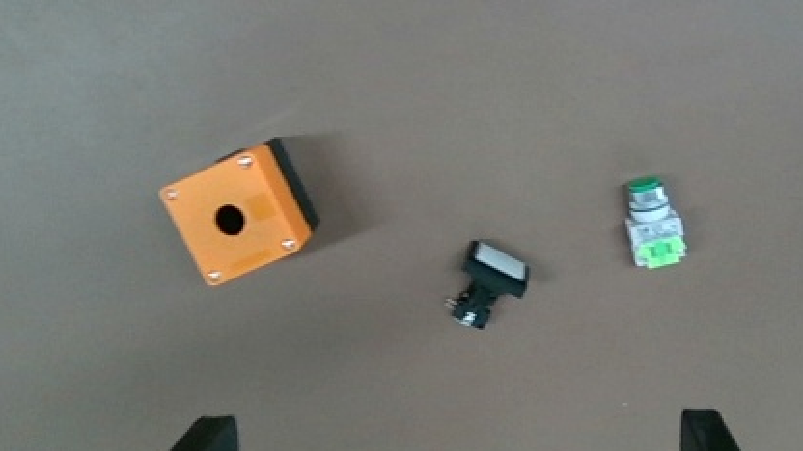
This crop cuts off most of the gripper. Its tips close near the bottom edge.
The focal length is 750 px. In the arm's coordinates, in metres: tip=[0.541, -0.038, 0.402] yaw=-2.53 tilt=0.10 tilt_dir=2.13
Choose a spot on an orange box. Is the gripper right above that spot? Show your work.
Orange box: at (238, 212)
Where the gripper would land: (501, 129)
Error right in the image ≈ -0.183 m
Error up in the image ≈ -0.047 m
Image right, in the arm's axes = (cos(yaw), sin(yaw)) = (cos(-2.53), sin(-2.53)) = (-0.819, -0.574)
Image up, in the arm's axes = (-sin(yaw), cos(yaw)) = (0.574, -0.819)
Move = error right × image right + error up × image up = -0.183 × (-0.819, -0.574) + (-0.047) × (0.574, -0.819) = (0.123, 0.144) m
Target = tip + move = (0.541, -0.038) + (0.123, 0.144) = (0.664, 0.106) m
Length of the move = √(0.123² + 0.144²) = 0.189 m
Lined up (within 0.02 m)? 0.189 ≥ 0.02, so no
